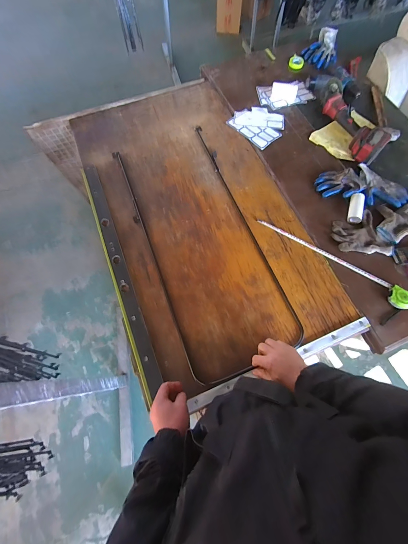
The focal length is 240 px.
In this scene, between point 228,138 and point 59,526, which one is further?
point 59,526

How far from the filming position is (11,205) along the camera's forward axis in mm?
1785

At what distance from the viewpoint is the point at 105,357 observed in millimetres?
1416

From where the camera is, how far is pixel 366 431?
0.272 m

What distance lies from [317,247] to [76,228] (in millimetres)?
1621

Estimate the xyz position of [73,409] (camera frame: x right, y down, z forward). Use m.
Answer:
(-0.688, 0.721, 1.330)

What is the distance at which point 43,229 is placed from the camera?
171.8 cm

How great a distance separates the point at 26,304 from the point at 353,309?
1.784m

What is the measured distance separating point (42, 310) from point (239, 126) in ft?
5.051

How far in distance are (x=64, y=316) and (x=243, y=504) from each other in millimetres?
1547

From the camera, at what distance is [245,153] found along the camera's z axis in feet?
3.028

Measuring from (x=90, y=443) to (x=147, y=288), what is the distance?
1043mm

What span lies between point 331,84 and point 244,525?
4.383 ft

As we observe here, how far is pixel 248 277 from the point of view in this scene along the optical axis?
0.763 m

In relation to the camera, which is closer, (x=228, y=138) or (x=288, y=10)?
(x=228, y=138)

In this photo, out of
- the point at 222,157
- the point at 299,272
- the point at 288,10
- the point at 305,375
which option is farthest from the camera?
the point at 288,10

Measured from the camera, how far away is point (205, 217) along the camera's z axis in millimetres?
838

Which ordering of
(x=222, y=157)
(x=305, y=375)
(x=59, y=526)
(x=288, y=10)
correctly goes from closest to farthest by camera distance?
(x=305, y=375)
(x=222, y=157)
(x=59, y=526)
(x=288, y=10)

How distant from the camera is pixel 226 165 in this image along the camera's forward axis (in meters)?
0.910

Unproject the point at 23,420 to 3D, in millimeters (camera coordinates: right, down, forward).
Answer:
(-931, 761, 1311)

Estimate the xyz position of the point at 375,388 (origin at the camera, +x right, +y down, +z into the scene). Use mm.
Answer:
(317, 213, 451)

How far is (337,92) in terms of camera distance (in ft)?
3.074

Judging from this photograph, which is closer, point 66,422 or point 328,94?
point 328,94
